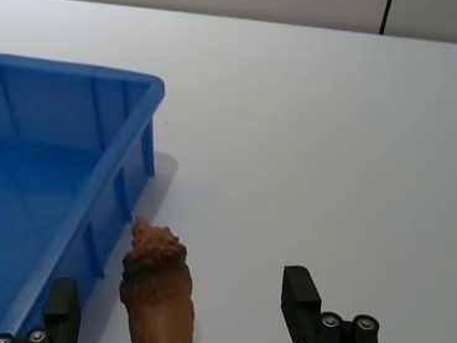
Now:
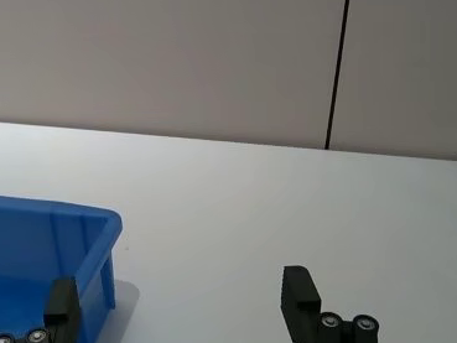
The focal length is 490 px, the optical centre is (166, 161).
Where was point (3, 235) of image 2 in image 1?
[42, 100]
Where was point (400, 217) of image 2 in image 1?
[456, 106]
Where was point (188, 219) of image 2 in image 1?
[230, 98]
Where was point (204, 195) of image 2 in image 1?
[248, 75]
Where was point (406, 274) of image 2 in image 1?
[456, 161]
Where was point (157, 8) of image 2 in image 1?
out of view
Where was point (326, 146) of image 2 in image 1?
[381, 30]
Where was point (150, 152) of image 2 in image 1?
[192, 31]
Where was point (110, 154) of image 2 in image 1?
[151, 31]
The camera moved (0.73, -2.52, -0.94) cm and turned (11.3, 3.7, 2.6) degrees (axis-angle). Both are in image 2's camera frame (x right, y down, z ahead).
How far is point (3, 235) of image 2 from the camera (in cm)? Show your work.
Match in image 1: (42, 100)
Lens distortion: small
With the camera's turn undone = (42, 100) rotated by (-11.3, -3.7, -2.6) degrees = (8, 203)
Shift in y = 203 - 235 = -32 px
Pixels from centre = 203 - 161 = 42 px
Depth = (focal length · move down - pixels from centre · move ahead) / shift = (490 · (-2.52) - 42 · (-0.94)) / (-32) = (-1234.8 - (-39.48)) / (-32) = -1195.32 / (-32) = 37.4 cm
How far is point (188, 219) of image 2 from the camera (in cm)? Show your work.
Match in image 1: (230, 98)
Lens distortion: small
With the camera's turn undone = (230, 98) rotated by (-11.3, -3.7, -2.6) degrees = (197, 193)
Shift in y = 193 - 219 = -26 px
Pixels from centre = 193 - 161 = 32 px
Depth = (focal length · move down - pixels from centre · move ahead) / shift = (490 · (-2.52) - 32 · (-0.94)) / (-26) = (-1234.8 - (-30.08)) / (-26) = -1204.72 / (-26) = 46.3 cm
